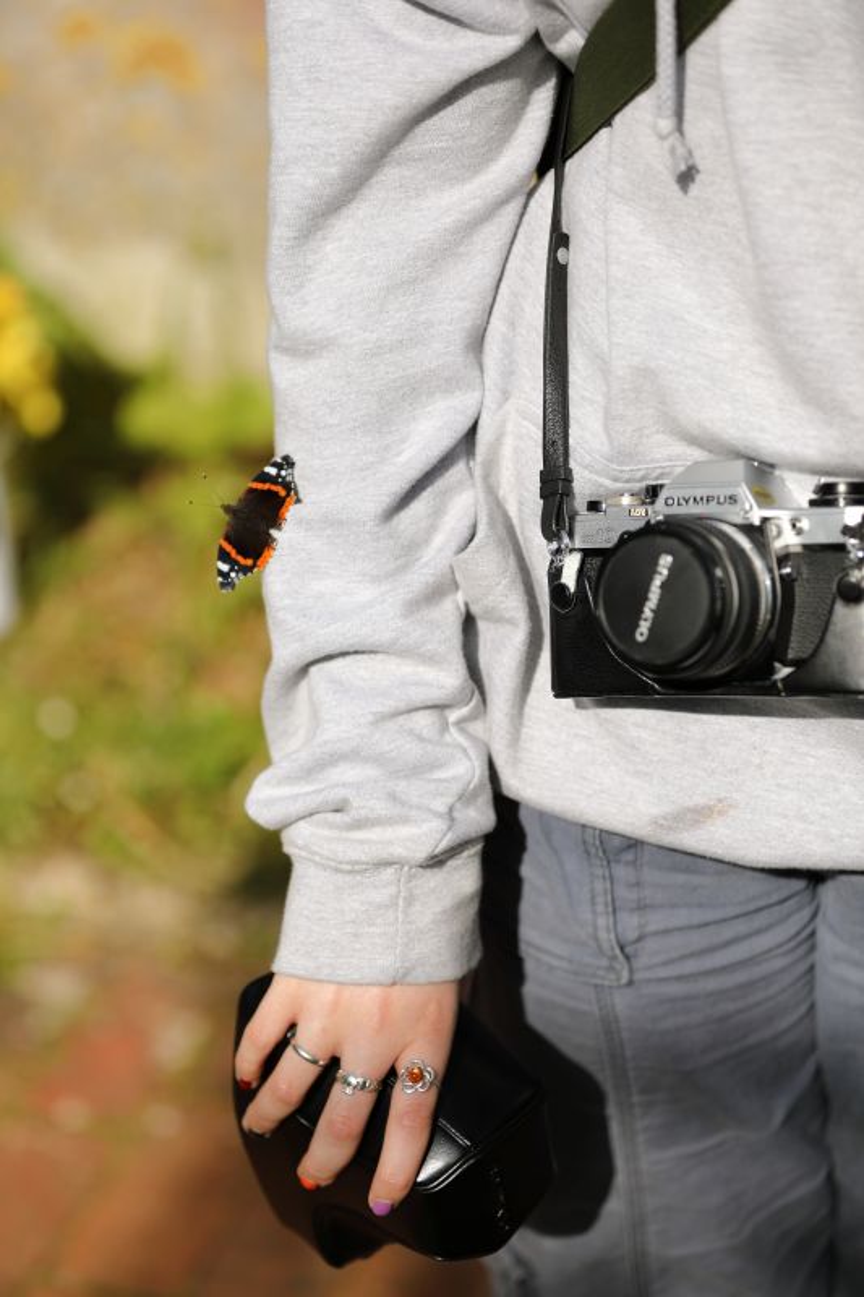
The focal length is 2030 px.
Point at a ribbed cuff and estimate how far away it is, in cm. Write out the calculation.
Position in the image: (381, 921)
Edges: (279, 933), (477, 910)
Span in pixels = sqrt((477 - 279)^2 + (933 - 910)^2) = 199 px
Real span ≈ 8.2 cm
Distance = focal length * real span / span in pixels = 2030 * 8.2 / 199 = 83.6 cm
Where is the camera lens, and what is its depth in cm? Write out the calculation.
Position in the image: (688, 599)
Edges: (595, 607), (775, 590)
Span in pixels = sqrt((775 - 595)^2 + (607 - 590)^2) = 181 px
Real span ≈ 6.6 cm
Distance = focal length * real span / span in pixels = 2030 * 6.6 / 181 = 74.0 cm
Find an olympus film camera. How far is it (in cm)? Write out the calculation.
Position in the image: (714, 589)
Edges: (551, 612), (863, 569)
Span in pixels = sqrt((863 - 551)^2 + (612 - 569)^2) = 315 px
Real span ≈ 11.6 cm
Distance = focal length * real span / span in pixels = 2030 * 11.6 / 315 = 74.8 cm
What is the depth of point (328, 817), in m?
0.834
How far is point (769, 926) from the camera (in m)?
0.856
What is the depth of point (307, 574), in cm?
83.9
